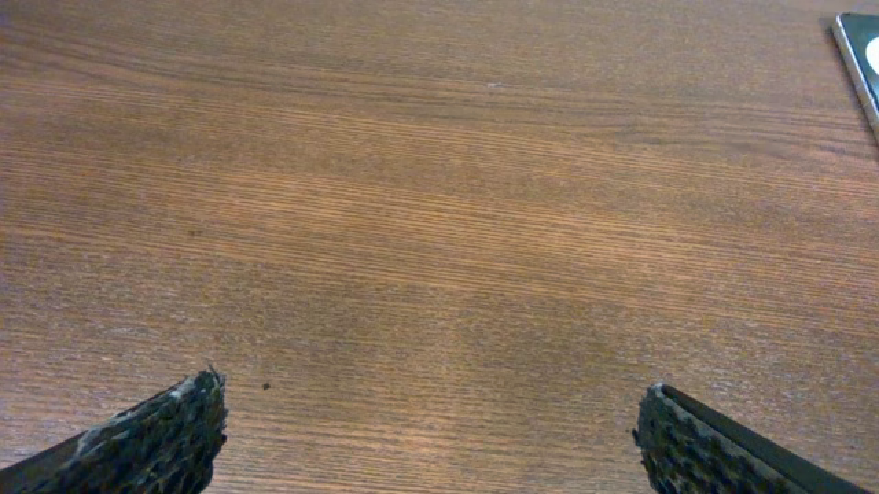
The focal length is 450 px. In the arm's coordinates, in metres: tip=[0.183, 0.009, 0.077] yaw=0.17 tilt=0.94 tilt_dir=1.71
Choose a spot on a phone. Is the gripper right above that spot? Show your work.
Phone: at (856, 26)
Where the gripper would land: (428, 441)
Error right in the image: about 0.282 m
Error up in the image: about 0.256 m
Image right, in the arm's axes = (cos(yaw), sin(yaw)) = (cos(0.17), sin(0.17)) = (0.986, 0.169)
Image up, in the arm's axes = (-sin(yaw), cos(yaw)) = (-0.169, 0.986)
Move = error right * image right + error up * image up = 0.282 * (0.986, 0.169) + 0.256 * (-0.169, 0.986) = (0.235, 0.300) m
Target = tip + move = (0.183, 0.009) + (0.235, 0.300) = (0.418, 0.309) m
Length of the move = sqrt(0.235^2 + 0.300^2) = 0.381 m
Lined up (within 0.02 m)? 0.381 >= 0.02, so no
